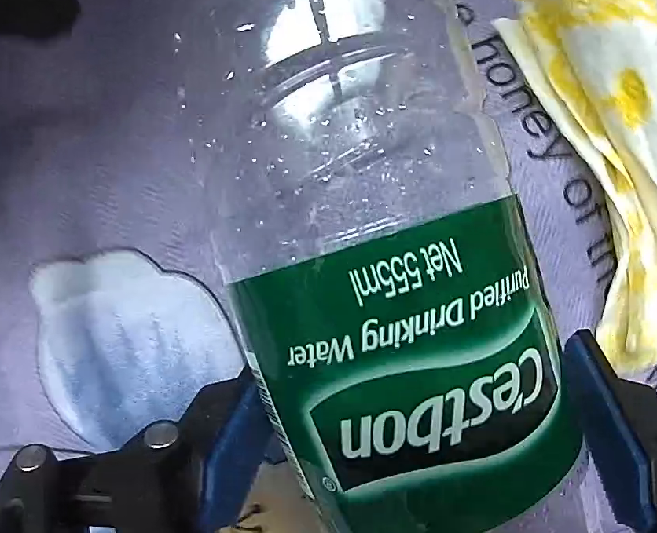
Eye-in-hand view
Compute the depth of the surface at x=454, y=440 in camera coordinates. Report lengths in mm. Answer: 78 mm.
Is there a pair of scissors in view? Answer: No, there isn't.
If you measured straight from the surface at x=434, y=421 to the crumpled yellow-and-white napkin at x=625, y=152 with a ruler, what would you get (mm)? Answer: 93 mm.
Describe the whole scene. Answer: A clear plastic C'estbon water bottle with a green label appears upside down between two dark gripper jaws with blue pads. Behind it is a purple printed fabric with a pale blue-and-white shape and some dark lettering. A crumpled yellow-and-white cloth or napkin lies at the upper right.
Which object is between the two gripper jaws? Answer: The plastic water bottle
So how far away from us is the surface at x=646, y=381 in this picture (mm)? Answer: 135 mm.
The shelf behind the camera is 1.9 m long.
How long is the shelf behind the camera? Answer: 1.9 m
